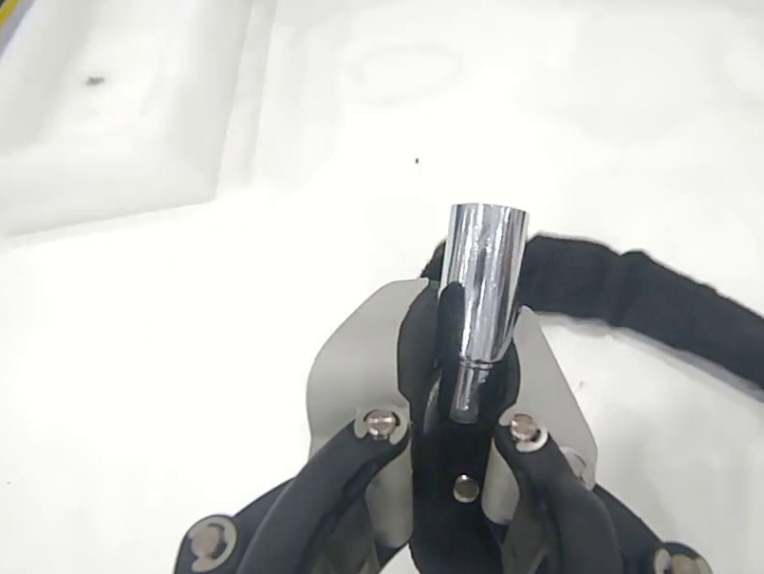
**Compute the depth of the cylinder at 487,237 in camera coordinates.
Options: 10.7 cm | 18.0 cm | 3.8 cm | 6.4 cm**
10.7 cm

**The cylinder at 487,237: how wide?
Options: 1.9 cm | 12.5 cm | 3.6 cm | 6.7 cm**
1.9 cm

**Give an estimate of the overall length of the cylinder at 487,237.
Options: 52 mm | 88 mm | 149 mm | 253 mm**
52 mm

